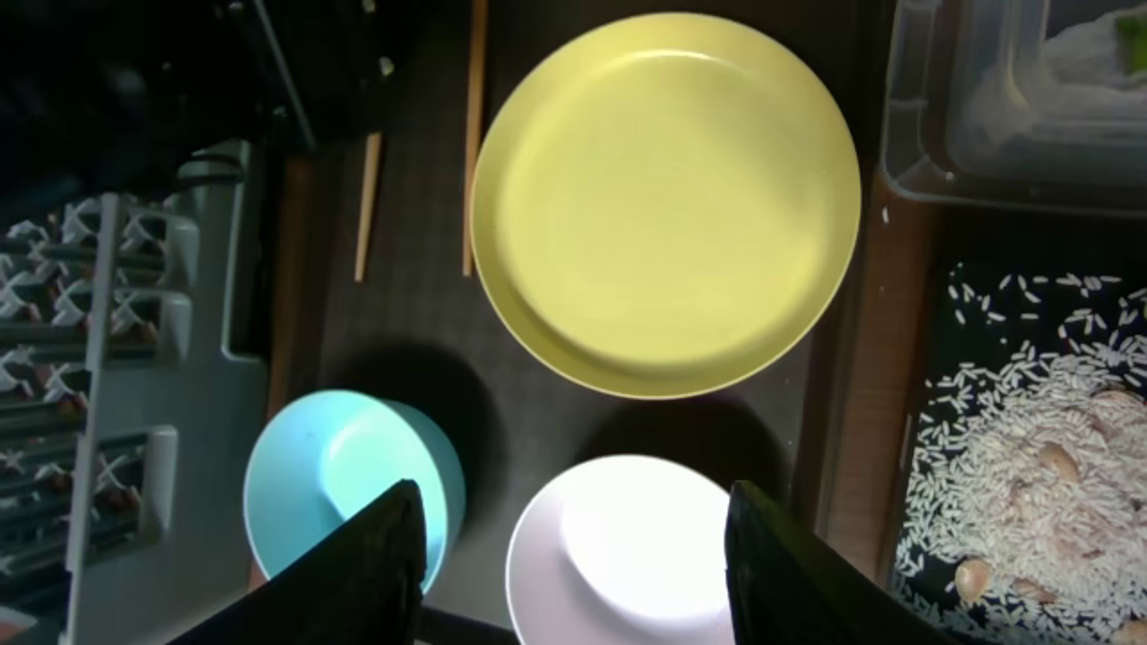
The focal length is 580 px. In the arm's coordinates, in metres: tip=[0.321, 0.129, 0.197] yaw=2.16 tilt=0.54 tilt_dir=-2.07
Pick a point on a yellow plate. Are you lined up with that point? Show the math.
Yellow plate: pixel (667, 206)
Spot straight below the gripper: (678, 408)
Error right in the picture ≈ -0.005 m
Error up in the picture ≈ 0.101 m
Picture right, in the arm's axes = (cos(yaw), sin(yaw)) = (cos(2.16), sin(2.16)) = (-0.556, 0.831)
Picture up, in the arm's axes = (-sin(yaw), cos(yaw)) = (-0.831, -0.556)
Move = error right × picture right + error up × picture up = -0.005 × (-0.556, 0.831) + 0.101 × (-0.831, -0.556) = (-0.081, -0.060) m
Target = tip + move = (0.321, 0.129) + (-0.081, -0.060) = (0.240, 0.069) m
Distance to move = √((-0.081)² + (-0.060)²) = 0.101 m
Lined up (within 0.02 m)? 0.101 ≥ 0.02, so no
